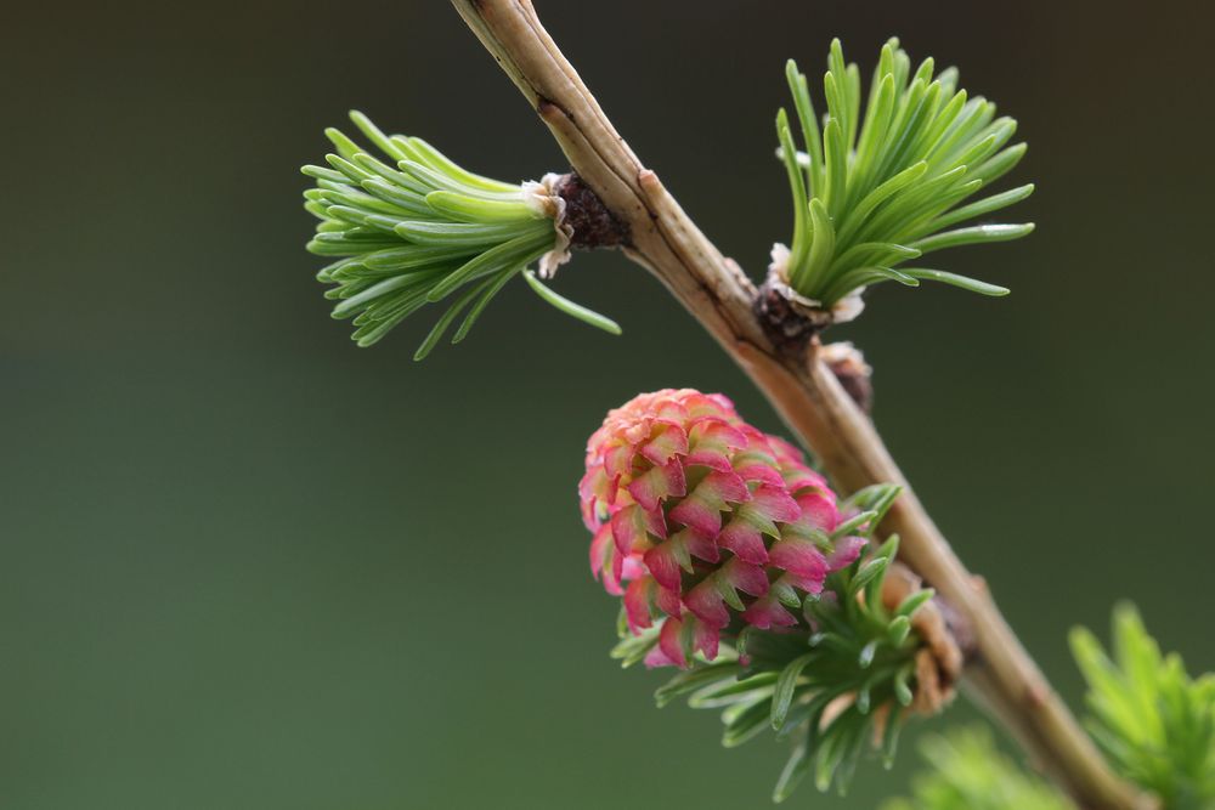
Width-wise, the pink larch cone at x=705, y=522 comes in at 1.1 cm.
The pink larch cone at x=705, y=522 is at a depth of 7.7 cm.
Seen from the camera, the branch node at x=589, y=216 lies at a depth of 8.0 cm.
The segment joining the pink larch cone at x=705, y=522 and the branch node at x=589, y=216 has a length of 1.6 cm.
